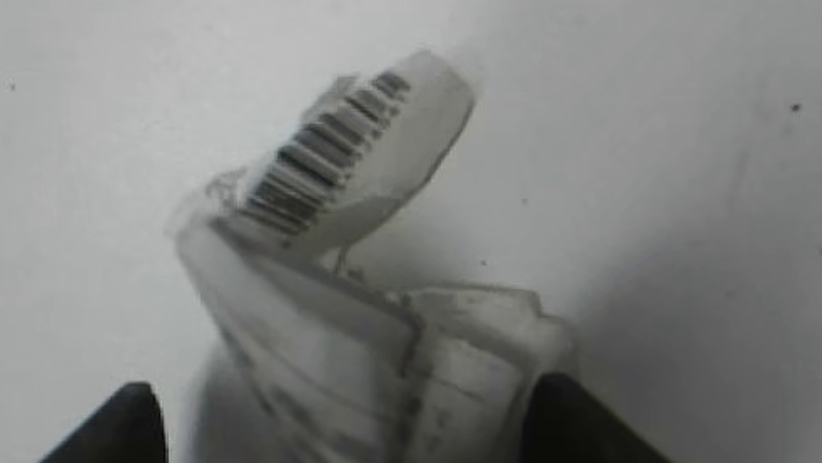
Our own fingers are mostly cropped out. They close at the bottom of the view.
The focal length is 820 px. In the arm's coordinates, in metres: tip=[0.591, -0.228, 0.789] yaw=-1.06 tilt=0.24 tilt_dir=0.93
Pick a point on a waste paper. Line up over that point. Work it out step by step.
Waste paper: at (375, 390)
Going straight down, the gripper lands at: (346, 447)
Gap right in the image: about 0.006 m
Gap up in the image: about 0.016 m
Image right, in the arm's axes = (cos(yaw), sin(yaw)) = (cos(-1.06), sin(-1.06)) = (0.489, -0.872)
Image up, in the arm's axes = (-sin(yaw), cos(yaw)) = (0.872, 0.489)
Move = gap right * image right + gap up * image up = 0.006 * (0.489, -0.872) + 0.016 * (0.872, 0.489) = (0.017, 0.003) m
Goal = tip + move = (0.591, -0.228) + (0.017, 0.003) = (0.608, -0.225) m
Length of the move = sqrt(0.017^2 + 0.003^2) = 0.017 m
Lined up already (within 0.02 m)? 0.017 < 0.02, so yes
